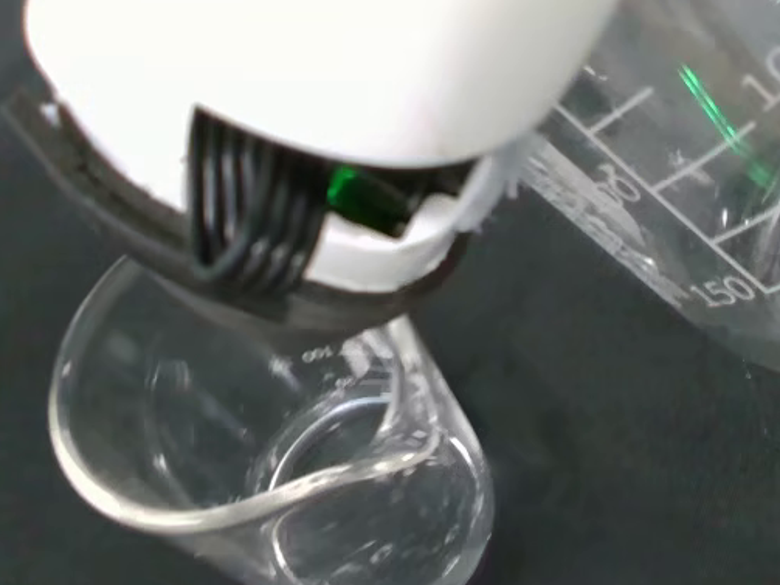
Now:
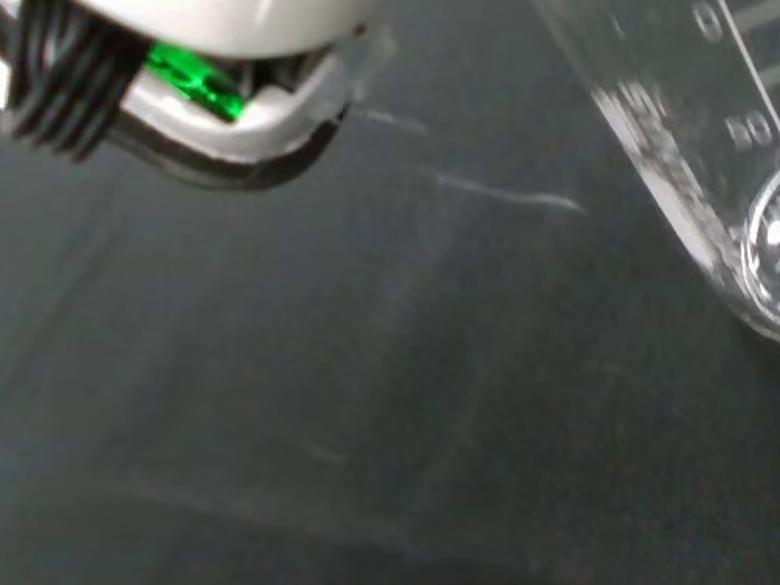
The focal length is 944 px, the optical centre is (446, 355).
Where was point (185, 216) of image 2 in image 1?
out of view
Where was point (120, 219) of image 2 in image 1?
out of view
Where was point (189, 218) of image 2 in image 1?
out of view
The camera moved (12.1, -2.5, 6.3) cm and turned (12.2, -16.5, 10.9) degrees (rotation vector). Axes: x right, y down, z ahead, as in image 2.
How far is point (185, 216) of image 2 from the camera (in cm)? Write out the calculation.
In image 1: out of view, so can't triangulate
Depth ≈ 36.0 cm
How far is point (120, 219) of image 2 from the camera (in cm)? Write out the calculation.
In image 1: out of view, so can't triangulate
Depth ≈ 39.5 cm
